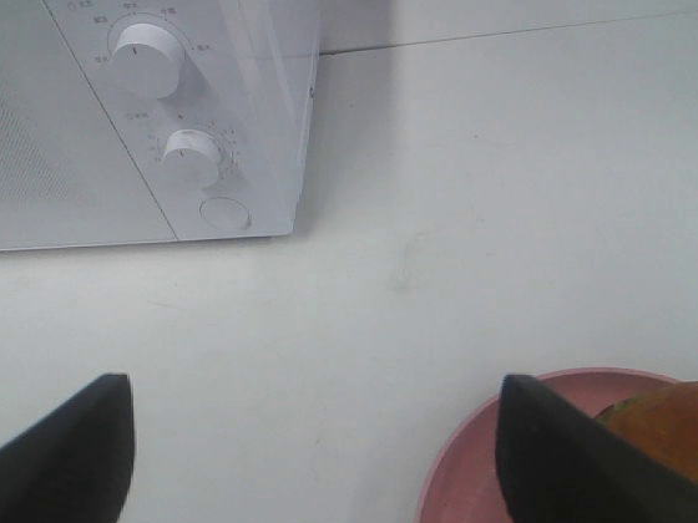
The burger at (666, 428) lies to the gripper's right.
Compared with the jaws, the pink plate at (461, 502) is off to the right.
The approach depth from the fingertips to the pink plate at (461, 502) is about 171 millimeters.
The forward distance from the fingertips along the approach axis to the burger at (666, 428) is 116 millimeters.
